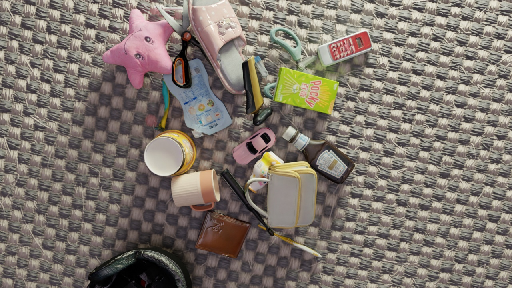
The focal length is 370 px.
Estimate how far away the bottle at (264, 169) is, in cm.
93.3
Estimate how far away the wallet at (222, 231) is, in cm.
95.6
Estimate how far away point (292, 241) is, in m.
0.96
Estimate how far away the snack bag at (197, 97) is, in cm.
92.8
